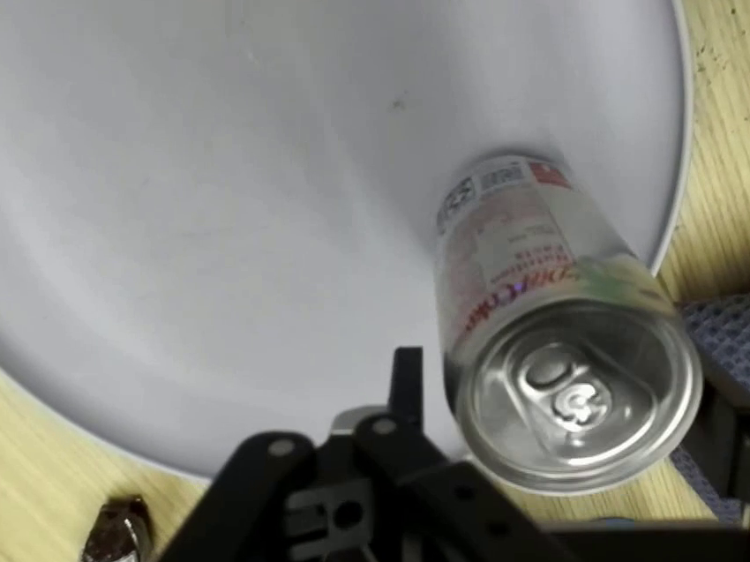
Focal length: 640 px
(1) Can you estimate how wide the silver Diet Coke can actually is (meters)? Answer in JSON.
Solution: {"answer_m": 0.053}
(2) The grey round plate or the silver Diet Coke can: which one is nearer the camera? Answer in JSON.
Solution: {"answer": "silver Diet Coke can"}
